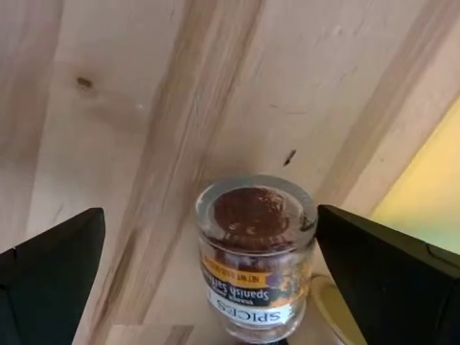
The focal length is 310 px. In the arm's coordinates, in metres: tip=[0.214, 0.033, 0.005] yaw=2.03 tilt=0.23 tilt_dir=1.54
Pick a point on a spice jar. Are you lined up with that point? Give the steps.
Spice jar: at (255, 251)
Spot straight below the gripper: (218, 223)
Error right in the picture ≈ 0.008 m
Error up in the picture ≈ 0.000 m
Picture right, in the arm's axes = (cos(yaw), sin(yaw)) = (cos(2.03), sin(2.03)) = (-0.443, 0.896)
Picture up, in the arm's axes = (-sin(yaw), cos(yaw)) = (-0.896, -0.443)
Move = error right * picture right + error up * picture up = 0.008 * (-0.443, 0.896) + 0.000 * (-0.896, -0.443) = (-0.004, 0.007) m
Target = tip + move = (0.214, 0.033) + (-0.004, 0.007) = (0.210, 0.040) m
Distance to move = sqrt((-0.004)^2 + 0.007^2) = 0.008 m
Lined up (within 0.02 m)? 0.008 < 0.02, so yes
